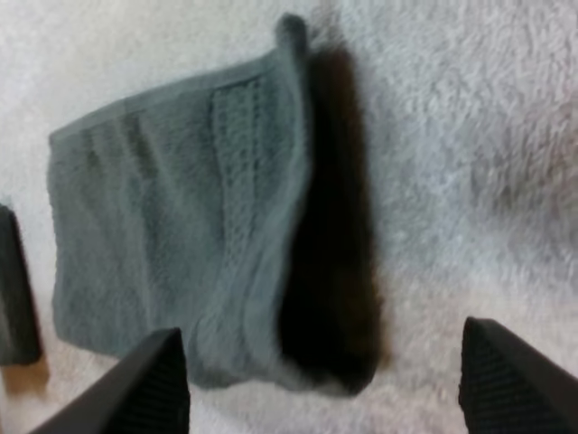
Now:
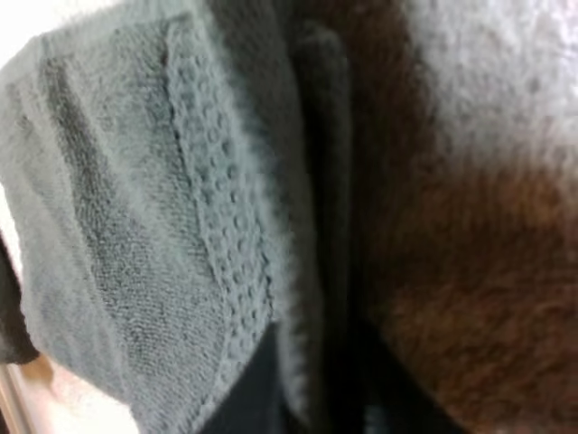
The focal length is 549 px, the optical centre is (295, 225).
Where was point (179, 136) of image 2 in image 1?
[215, 151]
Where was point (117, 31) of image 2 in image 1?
[181, 94]
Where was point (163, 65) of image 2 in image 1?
[209, 112]
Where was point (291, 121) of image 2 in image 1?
[281, 142]
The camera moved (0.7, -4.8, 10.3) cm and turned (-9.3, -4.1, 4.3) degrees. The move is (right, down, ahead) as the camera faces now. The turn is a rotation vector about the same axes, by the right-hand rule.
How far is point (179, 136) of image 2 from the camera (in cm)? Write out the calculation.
Match in image 1: (215, 151)
Lens distortion: small
Without the rotation = (215, 151) rotated by (9.3, 4.1, -4.3) degrees = (244, 63)
Parallax in y = 63 - 136 = -73 px
Pixels from centre = 63 - 225 = -162 px
Depth = (focal length · move down - pixels from centre · move ahead) / parallax = (549 · (-4.8) - (-162) · 10.3) / (-73) = (-2635.2 - (-1668.6)) / (-73) = -966.6 / (-73) = 13.2 cm
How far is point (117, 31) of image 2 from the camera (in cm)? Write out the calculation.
Match in image 1: (181, 94)
Lens distortion: small
Without the rotation = (181, 94) rotated by (9.3, 4.1, -4.3) degrees = (203, 6)
Parallax in x = 203 - 117 = 86 px
Pixels from centre = 203 - 295 = -92 px
Depth = (focal length · move right - pixels from centre · move ahead) / parallax = (549 · 0.7 - (-92) · 10.3) / 86 = (384.3 - (-947.6)) / 86 = 1331.9 / 86 = 15.5 cm
